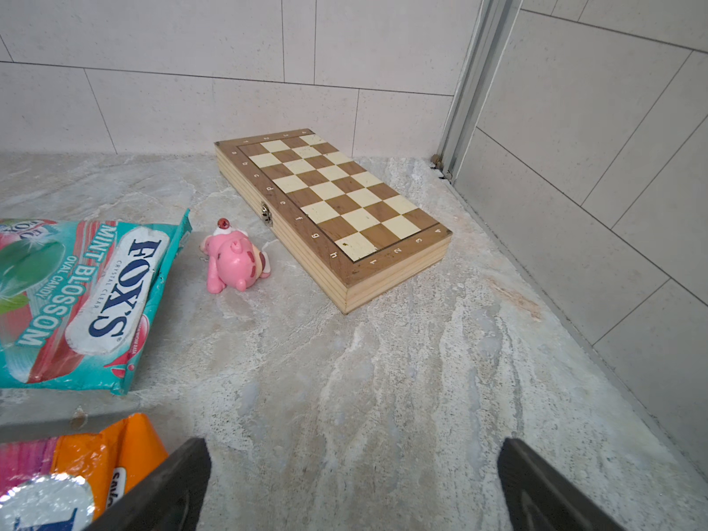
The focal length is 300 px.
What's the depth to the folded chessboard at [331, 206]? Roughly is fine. approx. 28 centimeters
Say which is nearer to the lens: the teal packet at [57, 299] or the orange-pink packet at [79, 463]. the orange-pink packet
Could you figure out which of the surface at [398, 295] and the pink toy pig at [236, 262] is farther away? the surface at [398, 295]
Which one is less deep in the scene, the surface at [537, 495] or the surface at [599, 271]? the surface at [537, 495]
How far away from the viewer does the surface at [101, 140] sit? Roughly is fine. approx. 37 centimeters
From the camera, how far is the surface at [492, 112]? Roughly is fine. approx. 38 centimeters
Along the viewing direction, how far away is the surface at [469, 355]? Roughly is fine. approx. 22 centimeters
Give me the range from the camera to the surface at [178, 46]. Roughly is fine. approx. 34 centimeters
